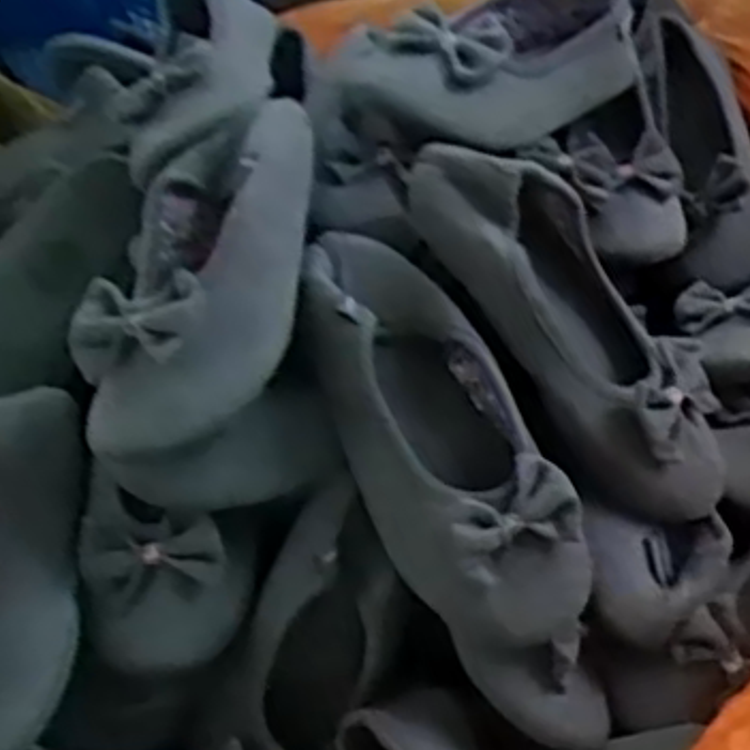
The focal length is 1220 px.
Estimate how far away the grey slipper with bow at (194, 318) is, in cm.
66.4
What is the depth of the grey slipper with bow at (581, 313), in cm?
68.5
